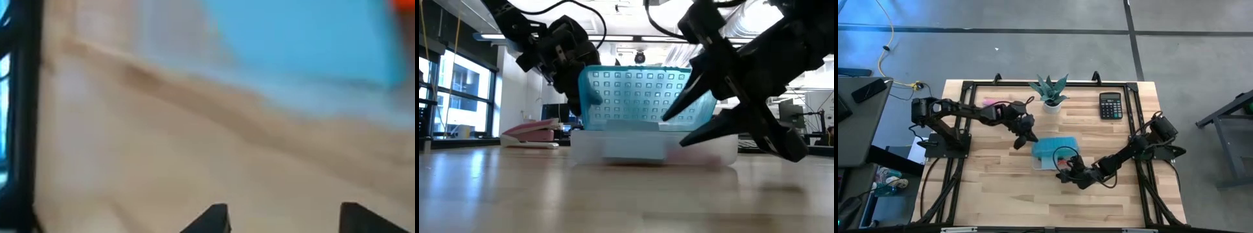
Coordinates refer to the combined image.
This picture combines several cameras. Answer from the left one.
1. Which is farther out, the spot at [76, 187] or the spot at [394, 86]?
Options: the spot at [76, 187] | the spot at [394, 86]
the spot at [76, 187]
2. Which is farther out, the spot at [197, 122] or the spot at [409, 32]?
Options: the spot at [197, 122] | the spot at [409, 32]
the spot at [197, 122]
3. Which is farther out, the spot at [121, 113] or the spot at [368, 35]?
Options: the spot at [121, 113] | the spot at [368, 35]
the spot at [121, 113]
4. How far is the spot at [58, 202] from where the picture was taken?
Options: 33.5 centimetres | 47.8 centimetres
47.8 centimetres
